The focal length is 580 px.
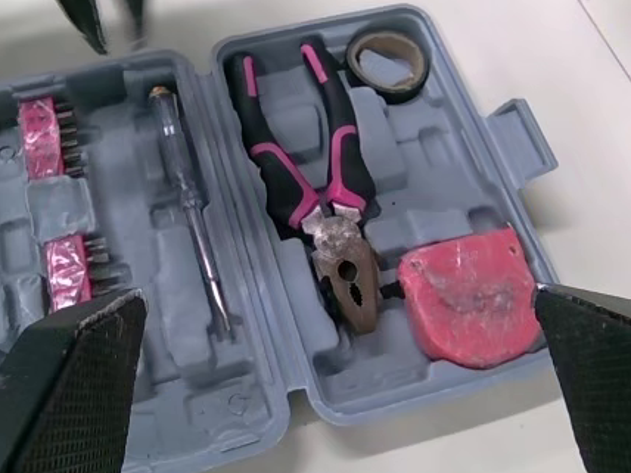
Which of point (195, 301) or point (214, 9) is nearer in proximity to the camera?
point (195, 301)

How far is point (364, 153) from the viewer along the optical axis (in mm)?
281

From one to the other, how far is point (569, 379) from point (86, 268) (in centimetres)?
20.6

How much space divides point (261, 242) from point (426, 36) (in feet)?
0.484

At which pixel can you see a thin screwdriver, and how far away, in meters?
(193,221), 0.257 meters

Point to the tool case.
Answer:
[246, 408]

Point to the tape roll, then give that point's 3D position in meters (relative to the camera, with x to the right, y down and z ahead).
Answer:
(388, 61), at (0.038, -0.093, 0.311)

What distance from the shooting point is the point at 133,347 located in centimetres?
9.6

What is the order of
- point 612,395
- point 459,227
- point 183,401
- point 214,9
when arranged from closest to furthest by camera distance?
point 612,395, point 183,401, point 459,227, point 214,9

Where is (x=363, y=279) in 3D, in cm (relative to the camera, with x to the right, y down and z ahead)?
(2.0, 1.8, 24.9)

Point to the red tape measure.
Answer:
(466, 295)

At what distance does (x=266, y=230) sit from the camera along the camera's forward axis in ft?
0.840

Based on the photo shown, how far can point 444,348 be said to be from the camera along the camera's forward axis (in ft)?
0.770

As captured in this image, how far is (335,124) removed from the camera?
282mm

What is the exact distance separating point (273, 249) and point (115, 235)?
2.84 inches

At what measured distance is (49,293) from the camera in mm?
239

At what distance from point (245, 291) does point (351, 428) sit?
0.071 m

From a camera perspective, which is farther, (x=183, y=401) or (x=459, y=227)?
(x=459, y=227)

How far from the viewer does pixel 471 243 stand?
0.259 meters

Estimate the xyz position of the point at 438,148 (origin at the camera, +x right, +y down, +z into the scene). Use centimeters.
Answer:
(6.0, -4.4, 29.1)

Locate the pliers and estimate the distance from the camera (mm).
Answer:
(307, 190), 263 mm

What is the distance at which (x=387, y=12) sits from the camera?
307mm
